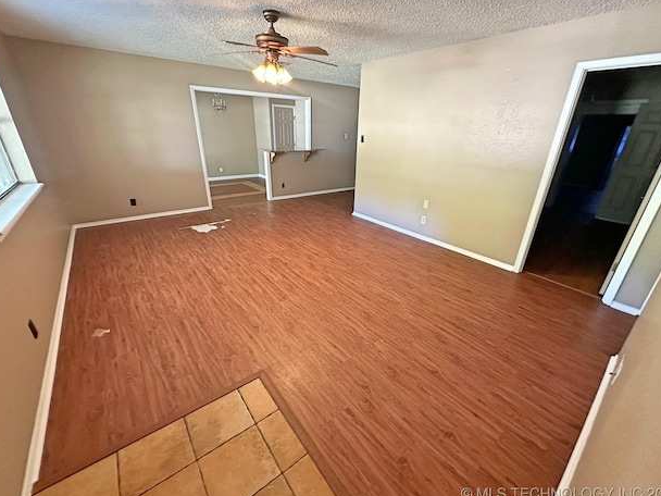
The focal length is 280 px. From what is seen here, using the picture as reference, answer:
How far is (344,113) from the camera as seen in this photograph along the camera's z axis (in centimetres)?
635

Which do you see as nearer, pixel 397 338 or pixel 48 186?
pixel 397 338

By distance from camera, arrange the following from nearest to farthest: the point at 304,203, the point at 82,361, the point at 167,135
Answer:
1. the point at 82,361
2. the point at 167,135
3. the point at 304,203

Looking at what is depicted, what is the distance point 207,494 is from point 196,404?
1.65 feet

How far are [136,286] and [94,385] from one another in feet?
3.98

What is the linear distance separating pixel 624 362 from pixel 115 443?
2.64 m

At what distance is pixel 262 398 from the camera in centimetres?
167

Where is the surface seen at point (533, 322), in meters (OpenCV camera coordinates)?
(1.75, 0.64, 2.35)

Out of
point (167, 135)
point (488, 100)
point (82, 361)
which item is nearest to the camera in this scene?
point (82, 361)

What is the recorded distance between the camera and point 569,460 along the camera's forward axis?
135cm

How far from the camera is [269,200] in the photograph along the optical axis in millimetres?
5896

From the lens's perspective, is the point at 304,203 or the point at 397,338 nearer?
the point at 397,338

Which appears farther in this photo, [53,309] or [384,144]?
[384,144]

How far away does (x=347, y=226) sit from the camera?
15.1 ft

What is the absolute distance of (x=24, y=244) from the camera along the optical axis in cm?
191

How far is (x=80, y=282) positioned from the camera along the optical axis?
9.20ft

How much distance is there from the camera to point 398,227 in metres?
4.47

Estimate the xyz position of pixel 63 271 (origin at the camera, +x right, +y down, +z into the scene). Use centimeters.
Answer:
(-274, 24, 291)

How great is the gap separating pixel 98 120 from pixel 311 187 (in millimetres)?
3811

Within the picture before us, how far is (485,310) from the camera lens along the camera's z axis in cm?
252

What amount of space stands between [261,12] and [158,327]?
2.79 m

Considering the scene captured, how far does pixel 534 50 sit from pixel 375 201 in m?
2.67

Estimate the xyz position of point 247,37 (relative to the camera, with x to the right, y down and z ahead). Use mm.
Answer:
(-929, -2363, 3125)
